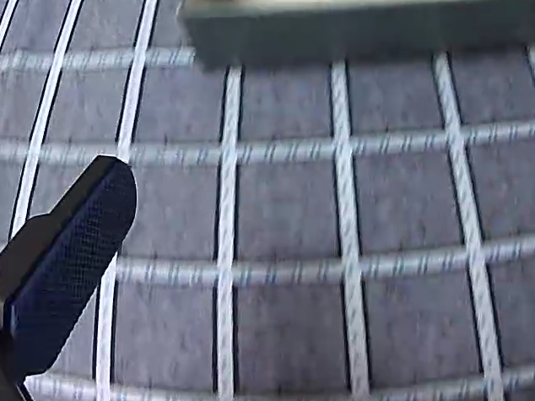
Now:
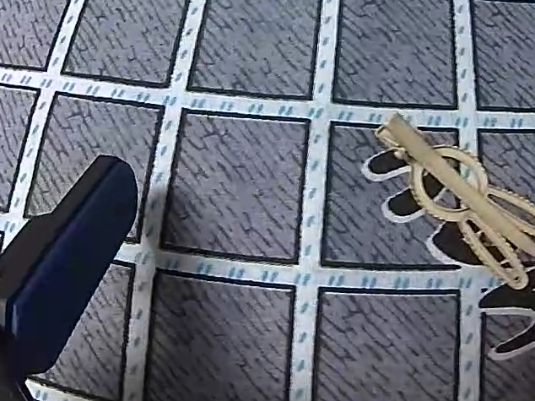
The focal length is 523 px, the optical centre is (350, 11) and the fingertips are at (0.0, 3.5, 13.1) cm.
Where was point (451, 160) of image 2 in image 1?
out of view
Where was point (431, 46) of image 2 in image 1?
[455, 322]
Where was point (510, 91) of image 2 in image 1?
[531, 346]
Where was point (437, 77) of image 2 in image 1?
[463, 349]
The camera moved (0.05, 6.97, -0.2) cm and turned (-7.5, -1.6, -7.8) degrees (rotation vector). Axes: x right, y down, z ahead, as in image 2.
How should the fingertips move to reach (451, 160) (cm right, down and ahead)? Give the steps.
Same point in image 1: out of view, so can't triangulate
Estimated depth ≈ 13.0 cm
Right of the camera = (x − centre x) × depth / focal length = (451 − 350) × 13.0 / 523 = 2.5 cm
Down from the camera = (y − centre y) × depth / focal length = (160 − 11) × 13.0 / 523 = 3.7 cm
Offset = (right, down, depth) − fingertips = (2.5, 3.7, 13.0) − (0.0, 3.5, 13.1) = (2.5, 0.2, -0.1) cm
Would the fingertips close on that exact spot? maybe
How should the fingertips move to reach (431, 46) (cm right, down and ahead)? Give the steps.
Same point in image 1: (455, 322)
Lens distortion: too large to triangulate
Estimated depth ≈ 14.9 cm
Right of the camera = (x − centre x) × depth / focal length = (431 − 350) × 14.9 / 523 = 2.3 cm
Down from the camera = (y − centre y) × depth / focal length = (46 − 11) × 14.9 / 523 = 1.0 cm
Offset = (right, down, depth) − fingertips = (2.3, 1.0, 14.9) − (0.0, 3.5, 13.1) = (2.3, -2.5, 1.8) cm
Would the fingertips close on that exact spot? no
